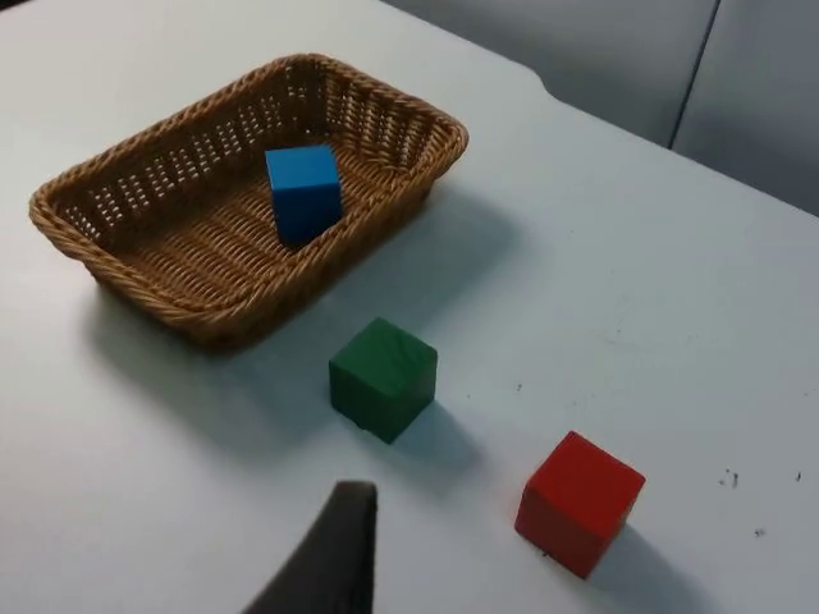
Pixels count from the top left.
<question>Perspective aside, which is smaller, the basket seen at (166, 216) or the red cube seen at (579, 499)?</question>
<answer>The red cube.</answer>
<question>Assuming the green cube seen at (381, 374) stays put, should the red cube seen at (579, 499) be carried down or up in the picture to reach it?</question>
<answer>Up.</answer>
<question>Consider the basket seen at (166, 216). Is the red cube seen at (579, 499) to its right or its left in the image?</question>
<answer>Right.</answer>
